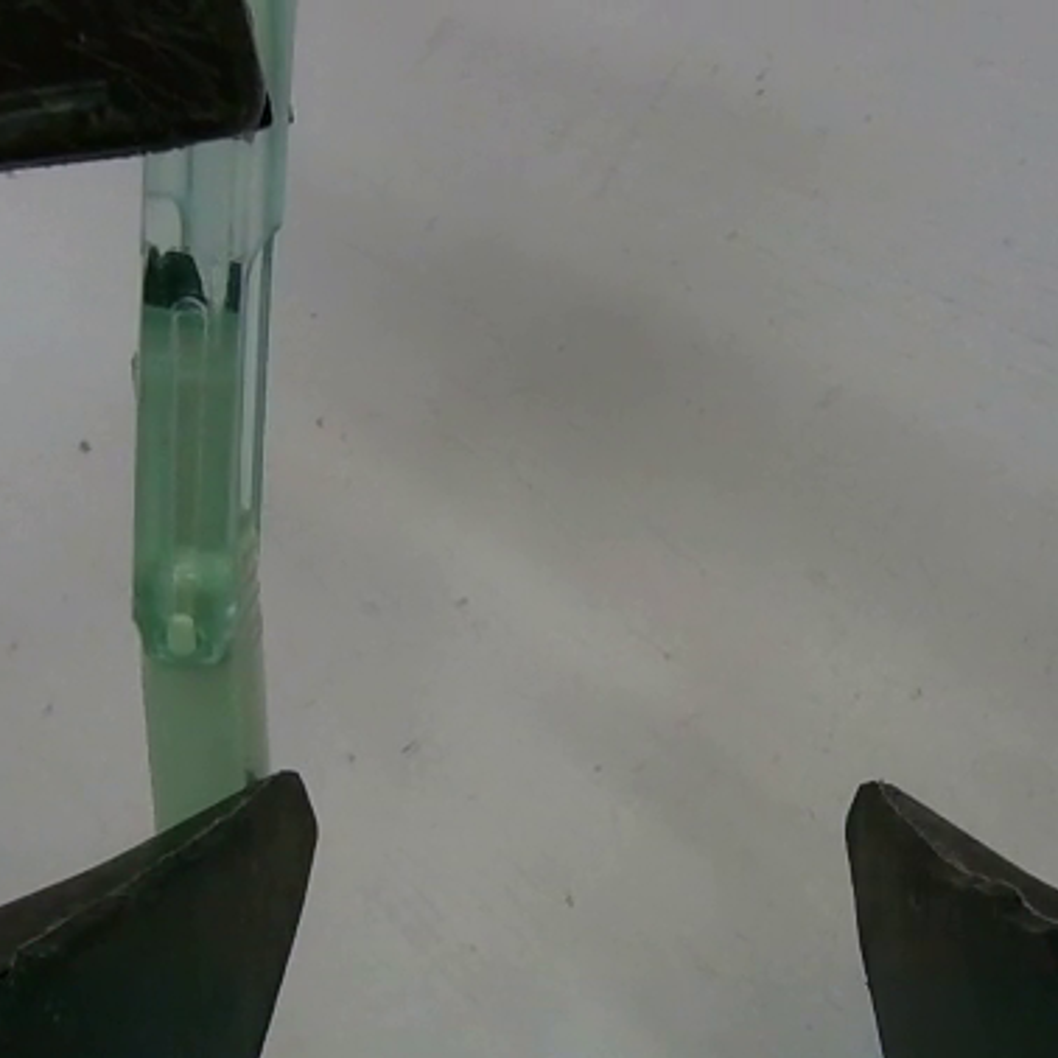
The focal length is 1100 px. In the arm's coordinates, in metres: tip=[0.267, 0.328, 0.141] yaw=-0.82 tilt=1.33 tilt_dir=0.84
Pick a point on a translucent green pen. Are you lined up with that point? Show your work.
Translucent green pen: at (214, 197)
Where the gripper would land if lowered straight down: (779, 962)
Error right in the image ≈ -0.008 m
Error up in the image ≈ 0.039 m
Image right, in the arm's axes = (cos(yaw), sin(yaw)) = (cos(-0.82), sin(-0.82)) = (0.682, -0.731)
Image up, in the arm's axes = (-sin(yaw), cos(yaw)) = (0.731, 0.682)
Move = error right * image right + error up * image up = -0.008 * (0.682, -0.731) + 0.039 * (0.731, 0.682) = (0.023, 0.032) m
New position = tip + move = (0.267, 0.328) + (0.023, 0.032) = (0.290, 0.360) m
Distance to move = sqrt(0.023^2 + 0.032^2) = 0.039 m
Lined up (within 0.02 m)? 0.039 >= 0.02, so no
